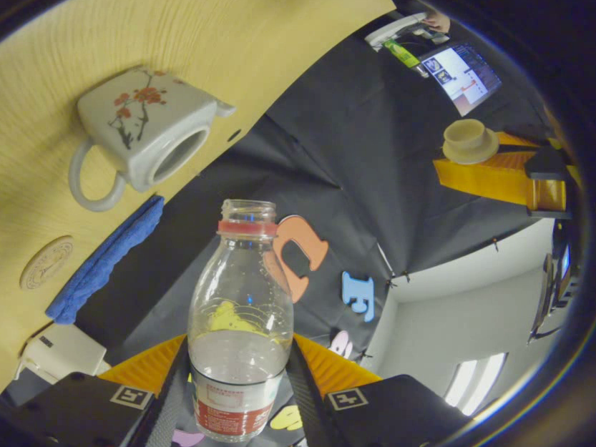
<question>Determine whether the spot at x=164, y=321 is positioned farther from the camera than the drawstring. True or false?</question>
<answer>I don't see any drawstring in this image.</answer>
<question>Is it the round coaster or the spot at x=413, y=247 that's closer to the camera? Tell me briefly.</question>
<answer>The round coaster is closer to the camera.</answer>
